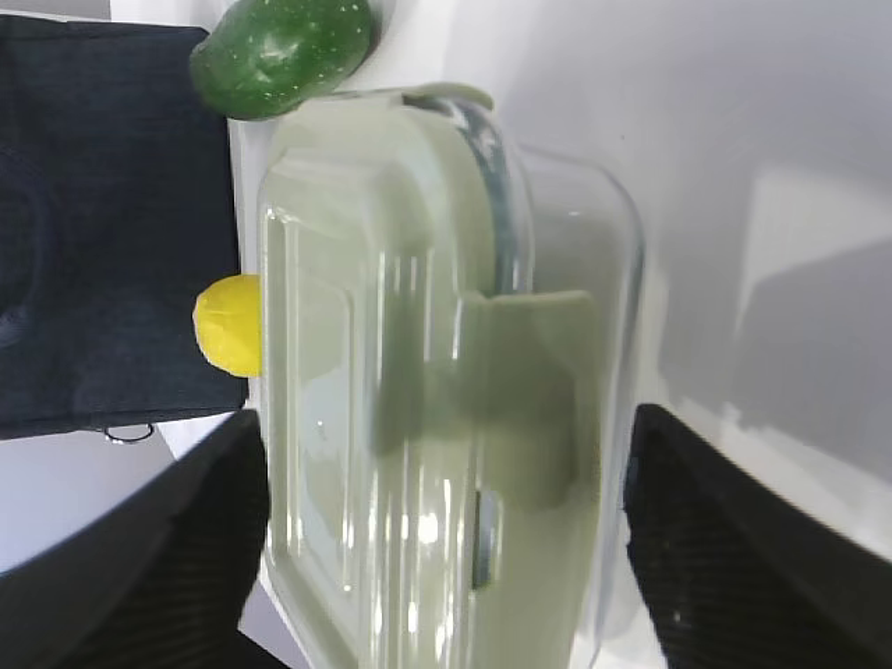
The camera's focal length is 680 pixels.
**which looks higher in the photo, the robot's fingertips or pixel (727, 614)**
The robot's fingertips

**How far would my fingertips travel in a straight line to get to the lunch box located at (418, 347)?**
About 20 millimetres

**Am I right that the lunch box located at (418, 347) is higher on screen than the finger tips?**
Yes

